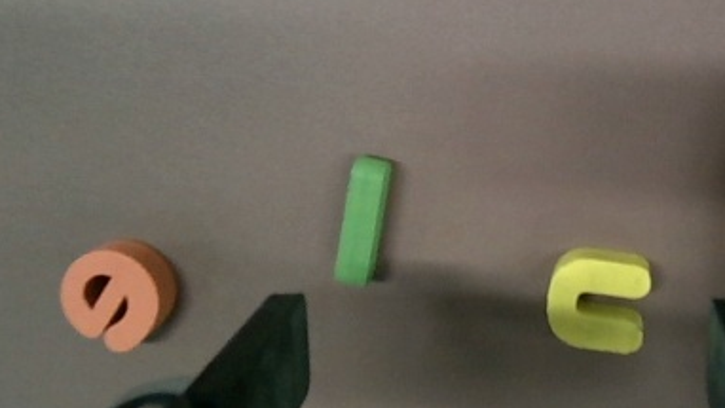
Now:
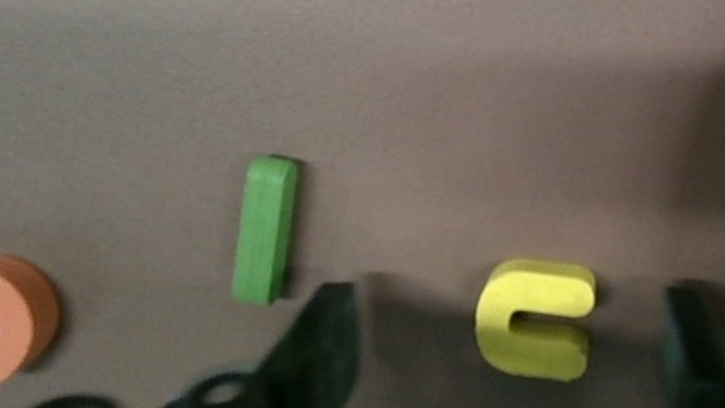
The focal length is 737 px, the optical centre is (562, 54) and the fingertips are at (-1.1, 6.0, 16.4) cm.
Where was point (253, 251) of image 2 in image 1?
[354, 239]
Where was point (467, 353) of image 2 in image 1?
[539, 330]
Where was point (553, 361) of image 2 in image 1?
[614, 337]
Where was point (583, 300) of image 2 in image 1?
[641, 284]
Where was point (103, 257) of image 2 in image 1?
[216, 242]
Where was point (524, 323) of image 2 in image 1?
[589, 303]
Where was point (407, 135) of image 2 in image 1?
[487, 139]
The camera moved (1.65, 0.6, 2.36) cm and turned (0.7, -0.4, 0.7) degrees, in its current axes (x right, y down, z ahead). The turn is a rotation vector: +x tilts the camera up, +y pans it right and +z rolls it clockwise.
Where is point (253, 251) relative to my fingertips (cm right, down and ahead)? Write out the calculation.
In image 1: (354, 239)
Lens distortion: small
Without the rotation = (354, 239) rotated by (-0.7, 0.4, -0.7) degrees = (361, 251)
Parallax in x = 361 - 253 = 108 px
Pixels from centre = 361 - 562 = -201 px
Depth = (focal length * move right - pixels from centre * move ahead) / parallax = (737 * 1.65 - (-201) * 2.36) / 108 = (1216.05 - (-474.36)) / 108 = 1690.41 / 108 = 15.7 cm
Right of the camera = (x - centre x) * depth / focal length = (253 - 562) * 15.7 / 737 = -6.6 cm
Down from the camera = (y - centre y) * depth / focal length = (251 - 54) * 15.7 / 737 = 4.2 cm
From the fingertips = (right, down, depth) - fingertips = (-6.6, 4.2, 15.7) - (-1.1, 6.0, 16.4) = (-5.5, -1.8, -0.7) cm
Between the fingers? no
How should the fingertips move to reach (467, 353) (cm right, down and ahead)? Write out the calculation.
In image 1: (539, 330)
Lens distortion: small
Without the rotation = (539, 330) rotated by (-0.7, 0.4, -0.7) degrees = (547, 340)
Parallax in x = 547 - 467 = 80 px
Pixels from centre = 547 - 562 = -15 px
Depth = (focal length * move right - pixels from centre * move ahead) / parallax = (737 * 1.65 - (-15) * 2.36) / 80 = (1216.05 - (-35.4)) / 80 = 1251.45 / 80 = 15.6 cm
Right of the camera = (x - centre x) * depth / focal length = (467 - 562) * 15.6 / 737 = -2.0 cm
Down from the camera = (y - centre y) * depth / focal length = (353 - 54) * 15.6 / 737 = 6.3 cm
From the fingertips = (right, down, depth) - fingertips = (-2.0, 6.3, 15.6) - (-1.1, 6.0, 16.4) = (-0.9, 0.3, -0.8) cm
Between the fingers? yes
